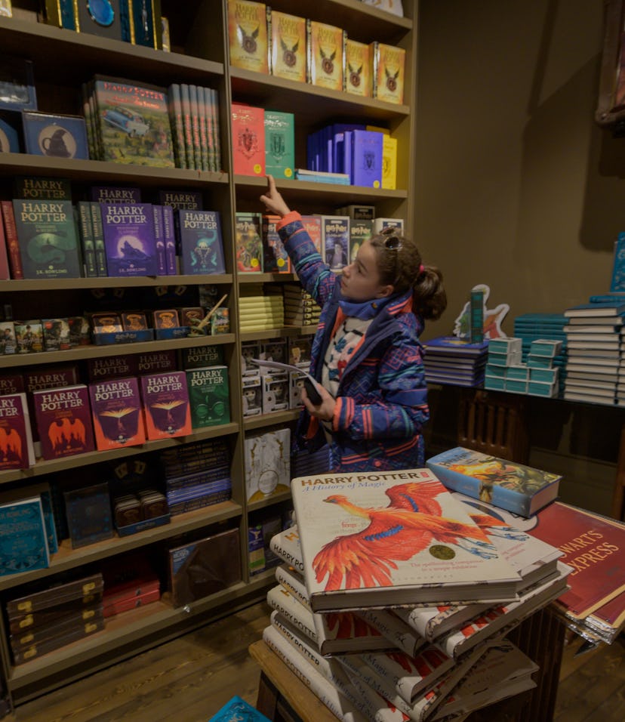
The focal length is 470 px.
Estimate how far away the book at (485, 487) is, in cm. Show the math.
Endpoints: (426, 460), (556, 499)
Actual size ≈ 35.9 cm
Size in the image = √((556 - 426)² + (499 - 460)²) = 136 px
Distance = focal length × actual size / size in the image = 470 × 35.9 / 136 = 124.1 cm
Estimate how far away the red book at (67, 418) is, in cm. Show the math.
Endpoints: (59, 388), (69, 456)
Actual size ≈ 25.4 cm
Size in the image = √((69 - 59)² + (456 - 388)²) = 69 px
Distance = focal length × actual size / size in the image = 470 × 25.4 / 69 = 173.0 cm
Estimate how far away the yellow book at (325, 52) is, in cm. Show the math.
Endpoints: (325, 24), (325, 88)
Actual size ≈ 29.1 cm
Size in the image = 88 - 24 = 64 px
Distance = focal length × actual size / size in the image = 470 × 29.1 / 64 = 213.7 cm
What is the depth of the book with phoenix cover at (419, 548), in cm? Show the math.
Endpoints: (305, 583), (516, 572)
Actual size ≈ 34.9 cm
Size in the image = √((516 - 305)² + (583 - 572)²) = 211 px
Distance = focal length × actual size / size in the image = 470 × 34.9 / 211 = 77.7 cm
